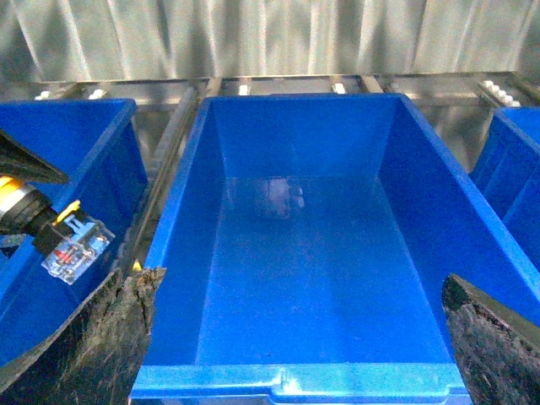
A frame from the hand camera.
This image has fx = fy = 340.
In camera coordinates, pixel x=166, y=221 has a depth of fifteen inches.
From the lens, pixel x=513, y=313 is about three inches away.
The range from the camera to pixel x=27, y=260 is twelve inches.
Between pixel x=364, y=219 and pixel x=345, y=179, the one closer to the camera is pixel x=364, y=219.
